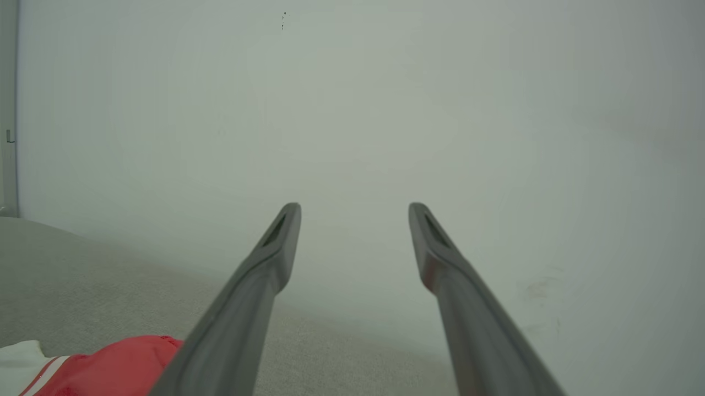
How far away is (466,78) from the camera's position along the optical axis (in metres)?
0.524

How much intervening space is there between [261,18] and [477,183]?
57.4 centimetres

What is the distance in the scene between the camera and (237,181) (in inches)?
24.48

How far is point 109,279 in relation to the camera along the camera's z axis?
407 mm

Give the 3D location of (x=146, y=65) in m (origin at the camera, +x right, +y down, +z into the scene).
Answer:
(-0.486, -0.307, 0.616)

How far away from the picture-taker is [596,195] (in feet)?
1.692

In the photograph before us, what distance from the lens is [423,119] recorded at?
545 millimetres

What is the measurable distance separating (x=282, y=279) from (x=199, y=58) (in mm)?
691

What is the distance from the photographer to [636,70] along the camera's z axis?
474 millimetres

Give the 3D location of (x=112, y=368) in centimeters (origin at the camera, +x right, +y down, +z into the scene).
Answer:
(-23.2, 16.9, 24.5)

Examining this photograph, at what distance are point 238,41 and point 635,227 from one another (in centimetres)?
91.5

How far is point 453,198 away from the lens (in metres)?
0.557

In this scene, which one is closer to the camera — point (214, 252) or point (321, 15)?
point (321, 15)

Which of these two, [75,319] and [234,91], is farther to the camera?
[234,91]

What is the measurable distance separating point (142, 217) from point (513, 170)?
2.894ft

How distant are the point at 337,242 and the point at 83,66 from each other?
78.0 cm

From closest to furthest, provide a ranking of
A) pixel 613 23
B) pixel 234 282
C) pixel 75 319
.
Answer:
1. pixel 234 282
2. pixel 75 319
3. pixel 613 23

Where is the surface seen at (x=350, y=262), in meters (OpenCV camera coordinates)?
(-0.002, 0.153, 0.608)

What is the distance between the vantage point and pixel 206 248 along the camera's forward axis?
2.159 feet

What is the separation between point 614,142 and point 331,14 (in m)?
0.618

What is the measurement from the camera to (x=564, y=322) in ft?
1.830

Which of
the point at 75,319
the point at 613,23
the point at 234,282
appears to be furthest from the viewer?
the point at 613,23

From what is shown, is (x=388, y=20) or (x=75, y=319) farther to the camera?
(x=388, y=20)
